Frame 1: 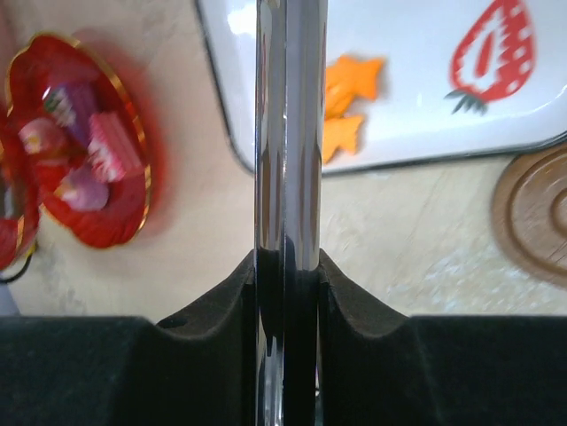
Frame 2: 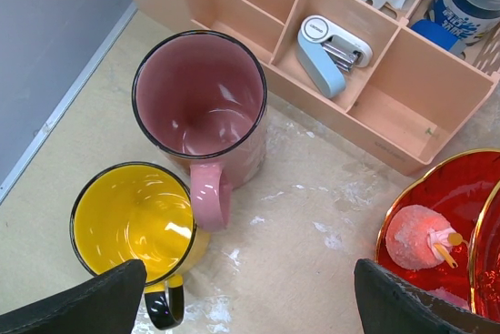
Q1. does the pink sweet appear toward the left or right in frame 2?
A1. Right

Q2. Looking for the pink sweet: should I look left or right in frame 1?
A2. Left

